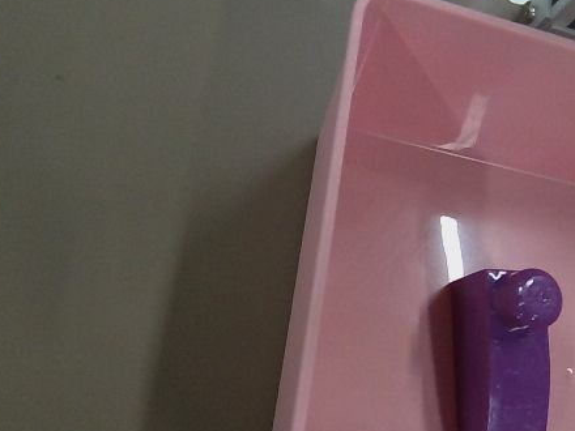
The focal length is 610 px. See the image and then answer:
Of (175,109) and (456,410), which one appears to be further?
(175,109)

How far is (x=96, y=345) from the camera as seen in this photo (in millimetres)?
278

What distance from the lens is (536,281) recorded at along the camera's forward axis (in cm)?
25.9

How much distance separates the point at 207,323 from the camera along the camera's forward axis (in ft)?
0.95

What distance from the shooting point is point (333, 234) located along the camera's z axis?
12.20 inches

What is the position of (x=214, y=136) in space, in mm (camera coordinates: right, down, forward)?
(-37, -40, 318)

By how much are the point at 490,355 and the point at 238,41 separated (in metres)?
0.21

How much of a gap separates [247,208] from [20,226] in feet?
0.34

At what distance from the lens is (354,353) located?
293 mm

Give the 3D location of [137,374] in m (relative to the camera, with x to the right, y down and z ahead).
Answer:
(-0.067, 0.072, 0.277)

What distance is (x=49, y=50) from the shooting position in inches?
12.52

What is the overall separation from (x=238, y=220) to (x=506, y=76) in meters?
0.14

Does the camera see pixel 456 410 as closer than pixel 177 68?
Yes

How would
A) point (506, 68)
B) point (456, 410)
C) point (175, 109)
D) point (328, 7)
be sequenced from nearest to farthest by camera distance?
point (506, 68) < point (456, 410) < point (175, 109) < point (328, 7)

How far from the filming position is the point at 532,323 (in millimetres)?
258

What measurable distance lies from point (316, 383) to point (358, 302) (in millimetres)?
45

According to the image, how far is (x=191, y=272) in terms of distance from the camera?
0.29 m

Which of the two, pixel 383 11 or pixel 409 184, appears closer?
pixel 383 11

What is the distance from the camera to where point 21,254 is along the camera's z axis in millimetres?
286

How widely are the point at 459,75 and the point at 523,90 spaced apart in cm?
3.1

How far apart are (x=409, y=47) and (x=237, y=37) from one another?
11.2 cm

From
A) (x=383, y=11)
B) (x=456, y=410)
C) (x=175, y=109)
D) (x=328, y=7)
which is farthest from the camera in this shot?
(x=328, y=7)

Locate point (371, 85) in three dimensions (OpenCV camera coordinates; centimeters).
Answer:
(4.0, -6.2, 29.1)
